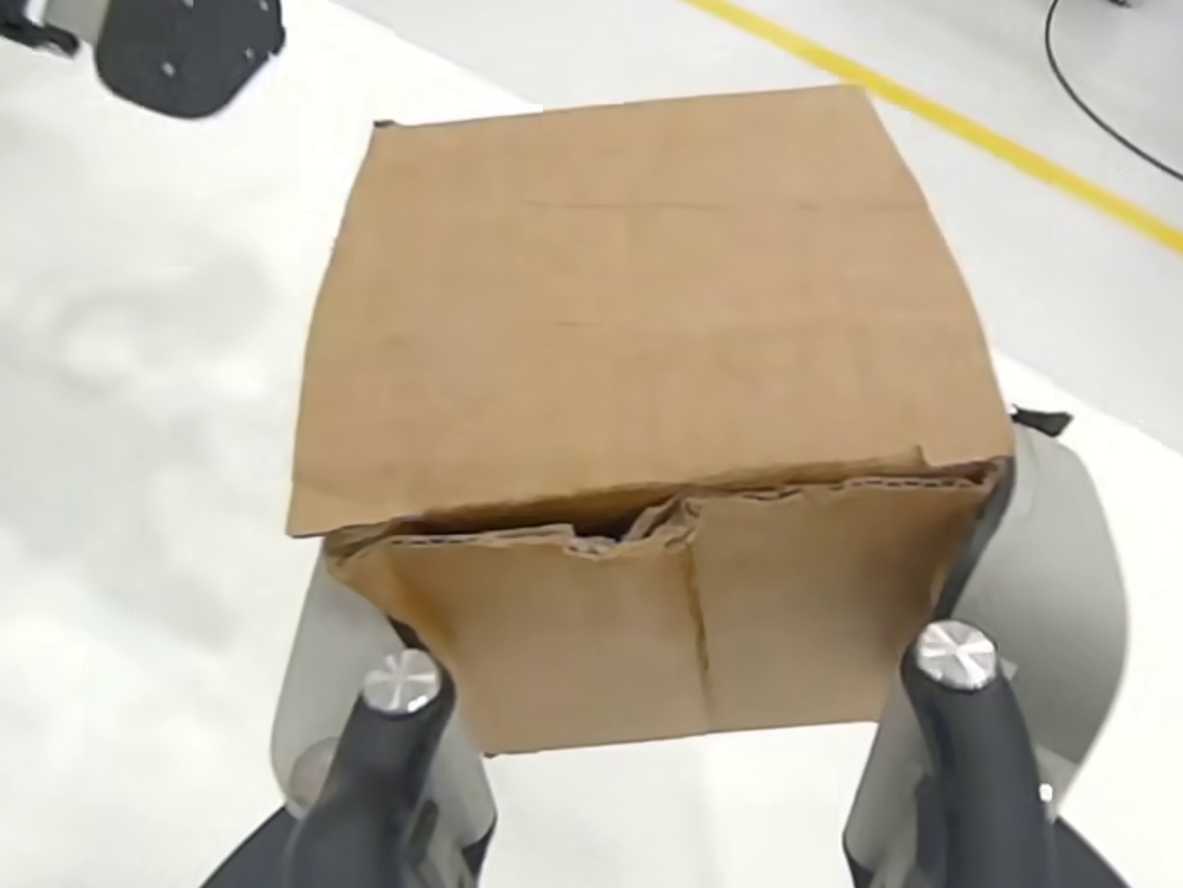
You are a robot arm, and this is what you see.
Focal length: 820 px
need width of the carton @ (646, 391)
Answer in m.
roughly 0.083 m
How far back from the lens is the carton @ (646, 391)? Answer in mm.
roughly 97 mm
